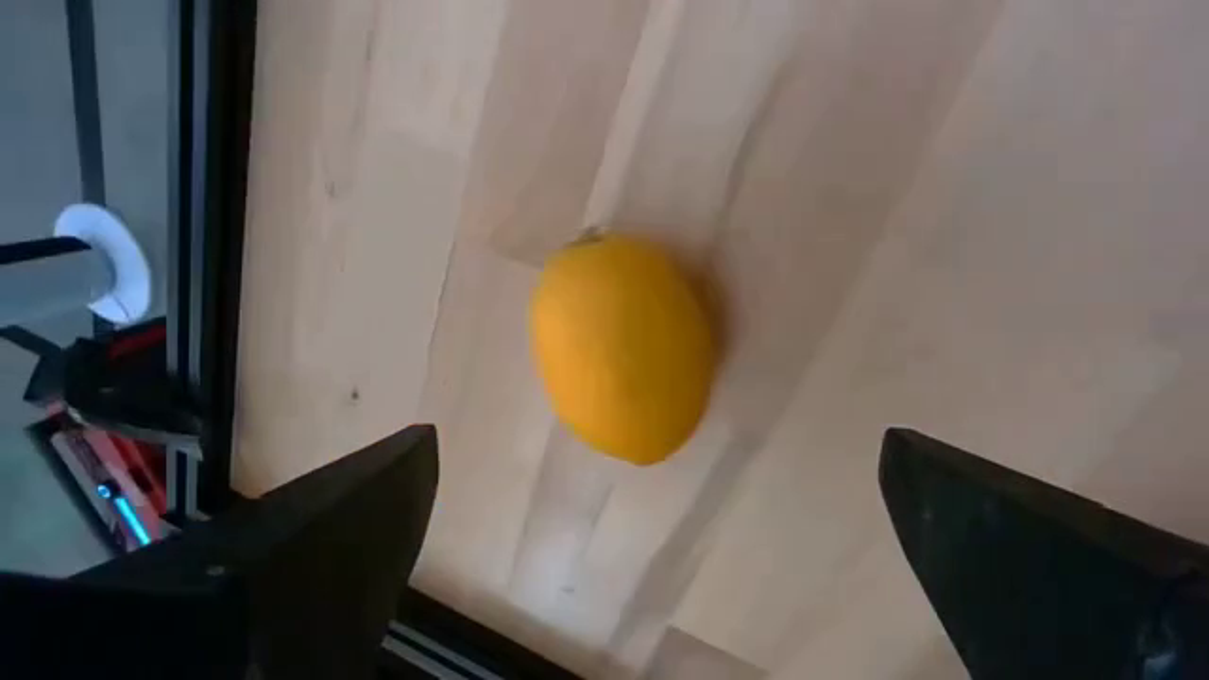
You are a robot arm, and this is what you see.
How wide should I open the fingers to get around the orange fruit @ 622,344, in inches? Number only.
2.3
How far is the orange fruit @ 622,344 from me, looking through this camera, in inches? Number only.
7.5
